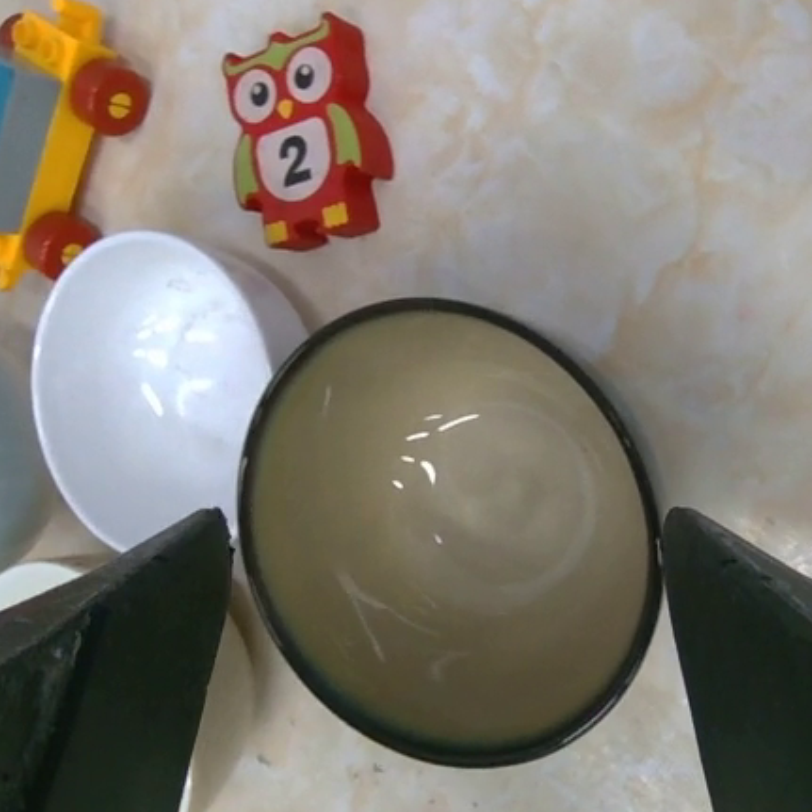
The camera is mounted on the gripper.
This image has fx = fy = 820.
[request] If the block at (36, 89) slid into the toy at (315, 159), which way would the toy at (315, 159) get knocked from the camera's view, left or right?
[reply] right
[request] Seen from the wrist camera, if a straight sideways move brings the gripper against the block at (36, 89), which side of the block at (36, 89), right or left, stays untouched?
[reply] left
